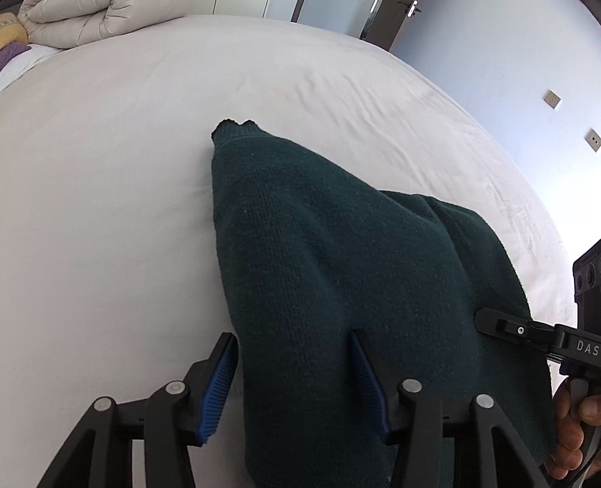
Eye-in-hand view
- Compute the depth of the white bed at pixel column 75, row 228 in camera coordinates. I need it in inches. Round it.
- 5 in
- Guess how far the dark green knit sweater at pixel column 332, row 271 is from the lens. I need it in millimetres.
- 125 mm
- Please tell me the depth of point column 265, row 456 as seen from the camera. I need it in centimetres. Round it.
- 8 cm
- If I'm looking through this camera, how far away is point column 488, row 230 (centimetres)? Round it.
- 19 cm
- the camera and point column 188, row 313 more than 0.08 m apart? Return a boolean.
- True
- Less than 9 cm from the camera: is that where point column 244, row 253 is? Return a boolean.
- False
